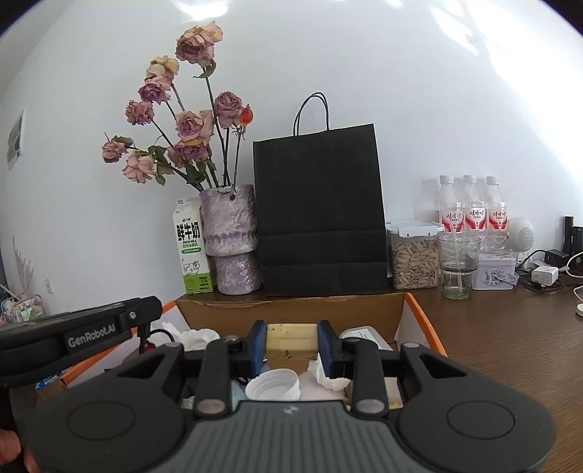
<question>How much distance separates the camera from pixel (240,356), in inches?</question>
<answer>3.6 inches</answer>
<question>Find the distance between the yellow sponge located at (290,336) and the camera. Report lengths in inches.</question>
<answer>4.9 inches</answer>
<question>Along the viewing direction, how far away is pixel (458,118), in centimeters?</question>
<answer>47.4 centimeters</answer>
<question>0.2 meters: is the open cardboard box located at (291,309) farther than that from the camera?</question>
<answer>Yep</answer>
